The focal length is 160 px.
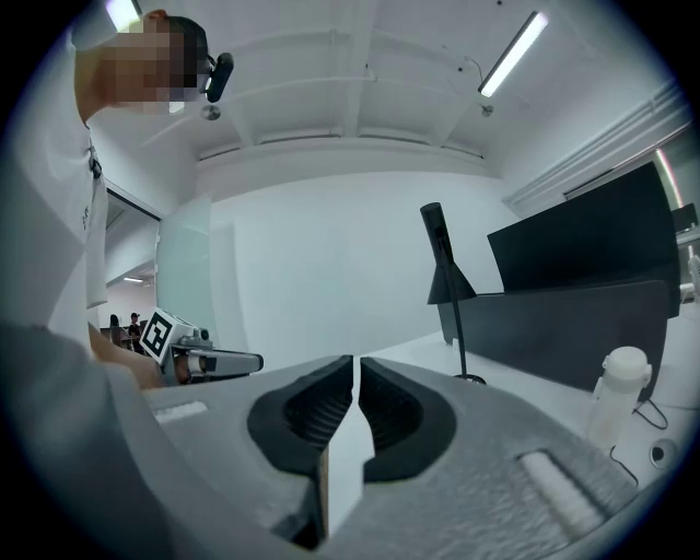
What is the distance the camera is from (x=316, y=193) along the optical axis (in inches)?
68.57

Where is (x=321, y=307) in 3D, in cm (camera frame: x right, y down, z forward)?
(-30.2, 31.2, 159.1)

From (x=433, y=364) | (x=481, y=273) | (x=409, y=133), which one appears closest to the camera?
(x=433, y=364)

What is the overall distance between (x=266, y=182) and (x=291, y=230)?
0.998 metres

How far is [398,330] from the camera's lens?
1.646 metres

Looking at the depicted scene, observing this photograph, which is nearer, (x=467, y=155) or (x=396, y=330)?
(x=396, y=330)

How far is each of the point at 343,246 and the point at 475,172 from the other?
2925mm

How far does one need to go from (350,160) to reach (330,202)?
3.128ft

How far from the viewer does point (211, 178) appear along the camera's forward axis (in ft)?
6.081

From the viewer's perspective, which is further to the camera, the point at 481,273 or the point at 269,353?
the point at 481,273

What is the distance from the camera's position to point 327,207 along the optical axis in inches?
68.06

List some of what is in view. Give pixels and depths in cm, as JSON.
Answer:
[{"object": "lamp", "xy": [446, 286], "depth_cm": 36.6}]

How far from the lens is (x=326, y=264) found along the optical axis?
1647 millimetres

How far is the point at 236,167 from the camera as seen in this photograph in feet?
6.289

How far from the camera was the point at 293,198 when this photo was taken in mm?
1710

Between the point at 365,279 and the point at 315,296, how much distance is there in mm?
533

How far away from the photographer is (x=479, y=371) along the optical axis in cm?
44.6

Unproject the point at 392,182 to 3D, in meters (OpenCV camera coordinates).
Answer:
(0.501, -1.168, 1.861)
